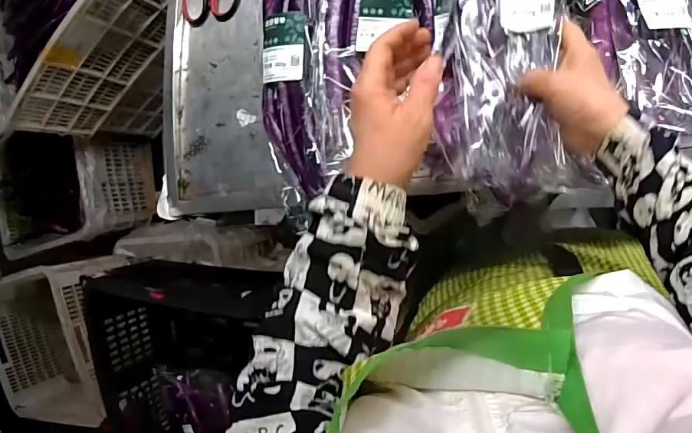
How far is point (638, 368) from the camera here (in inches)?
7.42

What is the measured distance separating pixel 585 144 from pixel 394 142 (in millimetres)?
158

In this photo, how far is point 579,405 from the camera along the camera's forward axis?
0.635 feet

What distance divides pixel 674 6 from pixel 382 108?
1.152ft

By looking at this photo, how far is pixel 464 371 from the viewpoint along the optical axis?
237 mm

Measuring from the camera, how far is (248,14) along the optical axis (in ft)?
1.939

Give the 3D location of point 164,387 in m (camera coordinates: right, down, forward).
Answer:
(-0.406, 0.363, 0.909)

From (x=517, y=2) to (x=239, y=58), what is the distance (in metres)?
0.365

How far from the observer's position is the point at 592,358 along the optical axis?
0.208m

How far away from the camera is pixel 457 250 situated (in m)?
1.307

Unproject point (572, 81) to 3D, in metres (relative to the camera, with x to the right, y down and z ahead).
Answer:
(0.175, -0.106, 0.328)

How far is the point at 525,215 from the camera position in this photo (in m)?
1.244

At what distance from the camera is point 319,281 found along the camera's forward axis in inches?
14.10

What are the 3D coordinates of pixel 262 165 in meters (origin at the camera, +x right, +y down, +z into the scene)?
(-0.106, -0.061, 0.588)

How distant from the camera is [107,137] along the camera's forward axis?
4.395 ft
